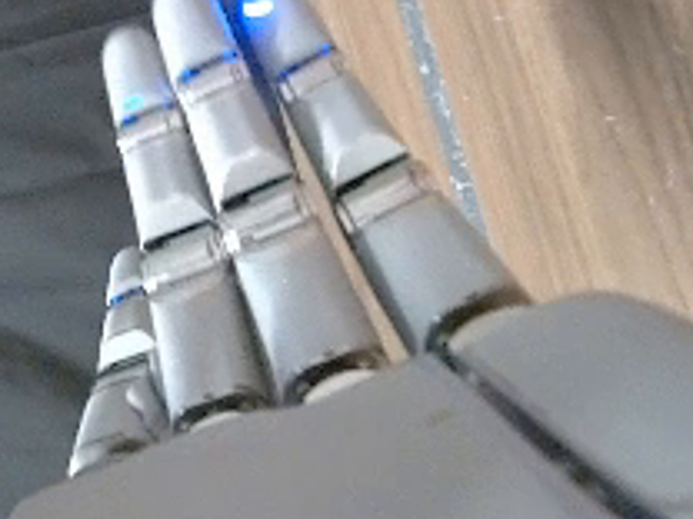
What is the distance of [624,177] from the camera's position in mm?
231

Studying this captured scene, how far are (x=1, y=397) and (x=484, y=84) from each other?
45.0 centimetres

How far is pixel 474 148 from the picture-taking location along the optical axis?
1.002 ft

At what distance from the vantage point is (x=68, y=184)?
0.558 metres

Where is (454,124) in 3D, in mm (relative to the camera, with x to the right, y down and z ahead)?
(38, -49, 313)

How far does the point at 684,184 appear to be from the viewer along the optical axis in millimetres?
212

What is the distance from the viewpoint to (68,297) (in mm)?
563

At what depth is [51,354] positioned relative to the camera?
563 mm

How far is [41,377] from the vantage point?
0.562 m

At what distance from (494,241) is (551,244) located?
0.040 m

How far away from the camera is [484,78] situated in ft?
0.931

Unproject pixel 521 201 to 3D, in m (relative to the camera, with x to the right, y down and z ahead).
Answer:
(0.055, -0.019, 0.286)

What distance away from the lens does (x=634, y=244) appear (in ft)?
0.775

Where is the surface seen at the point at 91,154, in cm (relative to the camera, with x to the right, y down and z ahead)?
(-20.1, -7.7, 56.0)
